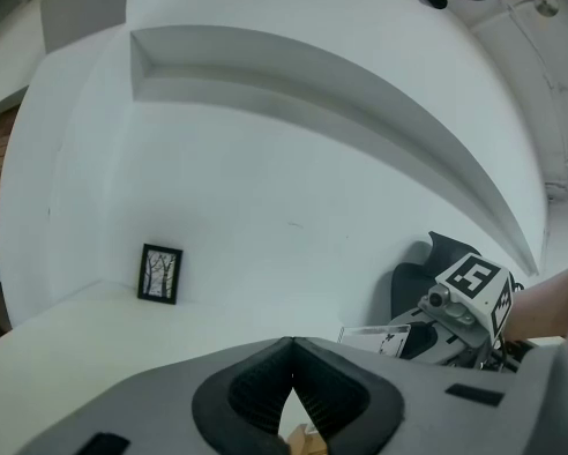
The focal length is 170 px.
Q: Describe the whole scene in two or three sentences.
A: A wide-angle view shows a white room with a long recessed ledge in the wall and a pale surface below it. A small black-framed picture of trees leans at the left, and the camera's own gripper with dark fingers fills the bottom edge. On the right, a person's arm reaches in beside another gripper-like device carrying black-and-white square markers.
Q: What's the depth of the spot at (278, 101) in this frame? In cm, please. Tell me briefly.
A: That's 48.7 cm.
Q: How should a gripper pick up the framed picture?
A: Gently, by the edges of its frame.
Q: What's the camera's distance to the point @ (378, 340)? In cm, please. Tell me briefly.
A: 12.8 cm from the camera.
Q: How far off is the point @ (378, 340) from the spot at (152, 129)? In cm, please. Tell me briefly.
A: ~68.2 cm
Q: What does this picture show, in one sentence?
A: It shows a gripper's view of a pale surface against a white wall, with a framed picture on the left and a marker-covered device by a person's arm on the right.
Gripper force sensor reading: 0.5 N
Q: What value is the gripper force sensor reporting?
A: The gripper force sensor reads 0.5 N.
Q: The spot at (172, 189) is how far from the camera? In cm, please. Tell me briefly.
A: About 44.2 cm from the camera.
